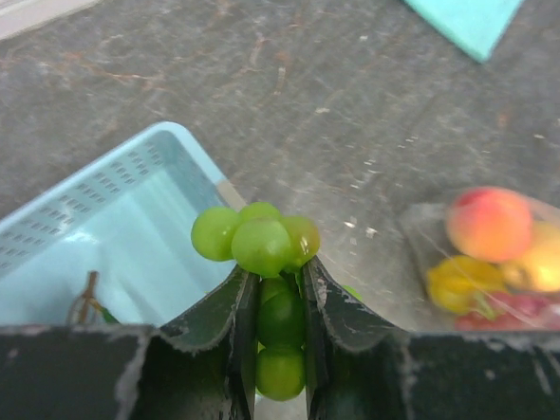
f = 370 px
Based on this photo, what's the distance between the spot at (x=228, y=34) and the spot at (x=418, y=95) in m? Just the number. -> 0.228
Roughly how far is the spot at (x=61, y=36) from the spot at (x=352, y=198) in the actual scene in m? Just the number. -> 0.334
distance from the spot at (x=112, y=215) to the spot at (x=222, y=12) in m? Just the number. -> 0.244
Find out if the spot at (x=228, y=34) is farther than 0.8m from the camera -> no
